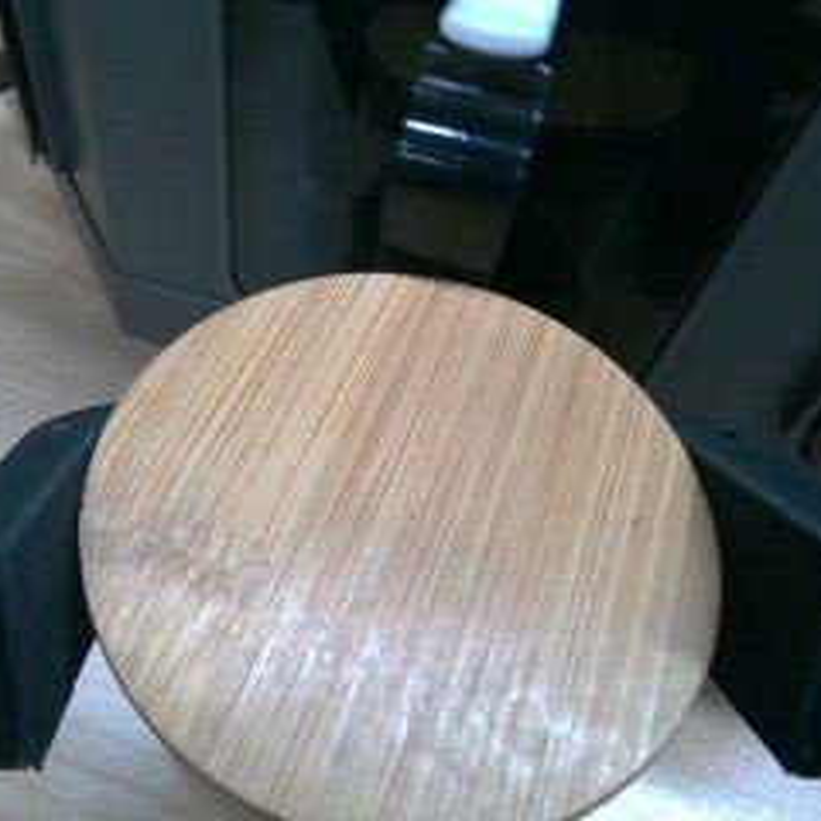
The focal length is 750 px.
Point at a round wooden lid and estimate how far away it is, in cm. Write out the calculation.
Location: (398, 549)
Edges: (83, 547), (716, 547)
Apparent size = 716 − 83 = 633 px
Physical size ≈ 5.7 cm
Distance = focal length × physical size ÷ apparent size = 750 × 5.7 ÷ 633 = 6.8 cm
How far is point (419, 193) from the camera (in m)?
0.09
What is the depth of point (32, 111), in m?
0.16
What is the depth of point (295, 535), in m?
0.07
